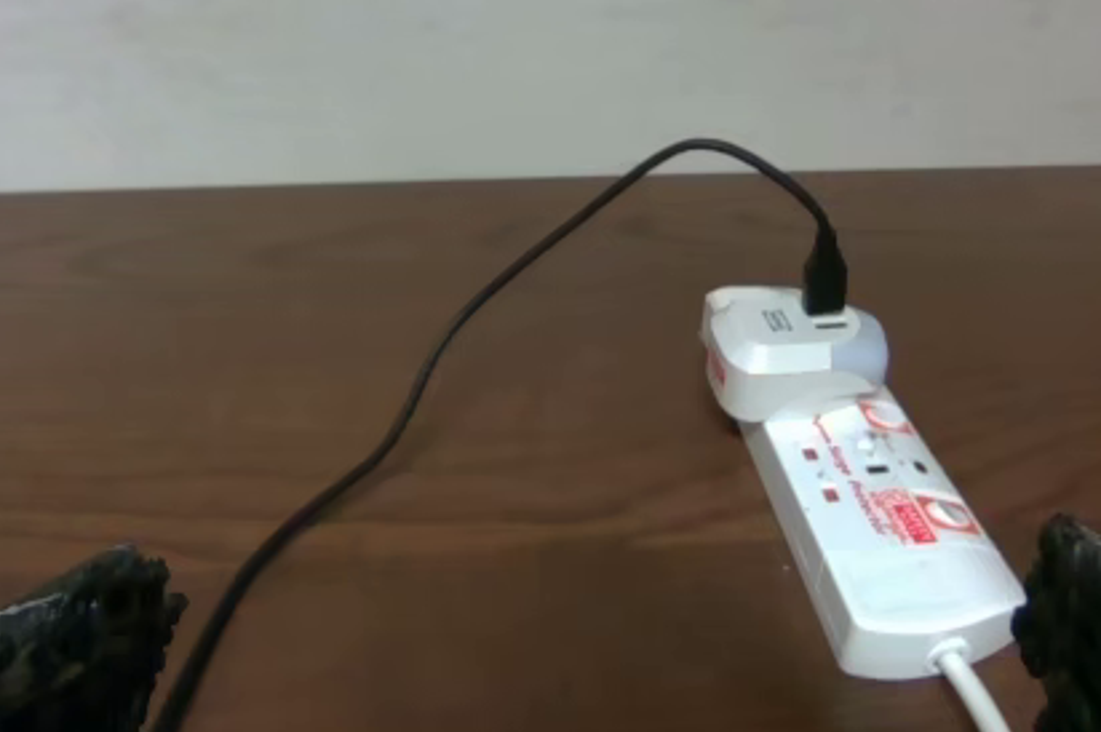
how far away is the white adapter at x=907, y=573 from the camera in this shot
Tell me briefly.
Roughly 282mm from the viewpoint.
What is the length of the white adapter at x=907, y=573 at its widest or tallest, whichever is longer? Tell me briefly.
Probably 156mm.
